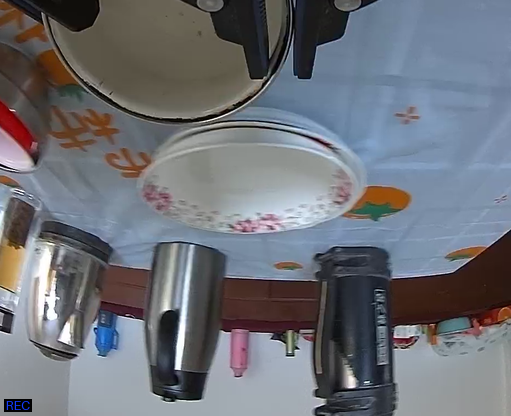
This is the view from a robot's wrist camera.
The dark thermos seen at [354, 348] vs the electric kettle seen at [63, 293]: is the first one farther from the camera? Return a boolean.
false
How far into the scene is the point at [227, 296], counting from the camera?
about 215.6 centimeters
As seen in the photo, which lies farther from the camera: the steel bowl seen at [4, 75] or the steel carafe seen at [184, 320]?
the steel carafe
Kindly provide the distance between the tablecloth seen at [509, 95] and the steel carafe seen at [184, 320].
about 49.4 centimeters
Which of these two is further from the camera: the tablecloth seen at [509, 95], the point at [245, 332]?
the point at [245, 332]
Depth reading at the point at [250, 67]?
about 10.7 centimeters
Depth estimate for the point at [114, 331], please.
about 238.2 centimeters
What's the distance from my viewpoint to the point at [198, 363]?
about 48.4 centimeters
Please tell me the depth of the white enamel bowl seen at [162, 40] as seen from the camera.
about 14.0 centimeters
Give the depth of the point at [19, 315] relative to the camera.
about 176.9 centimeters
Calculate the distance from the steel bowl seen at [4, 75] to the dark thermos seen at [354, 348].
about 50.3 centimeters
